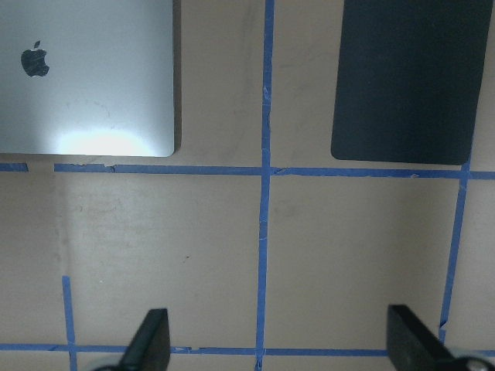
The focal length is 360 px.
To bring the jaws onto the dark apple-shaped logo at (32, 58) vertically in the wrist view, the gripper should travel 171mm up.
Along the camera's viewing axis, the dark apple-shaped logo at (32, 58) is 395mm out.
The TCP must translate sideways to align with the dark apple-shaped logo at (32, 58), by 252mm to the left.
